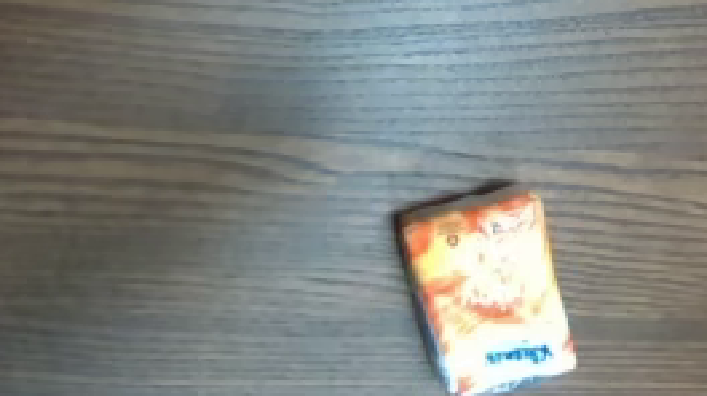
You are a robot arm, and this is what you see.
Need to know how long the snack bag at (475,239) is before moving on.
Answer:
It's about 0.078 m long.
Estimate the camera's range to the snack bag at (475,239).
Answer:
Roughly 0.325 m from the viewpoint.
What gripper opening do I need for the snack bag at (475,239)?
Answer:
About 0.051 m.
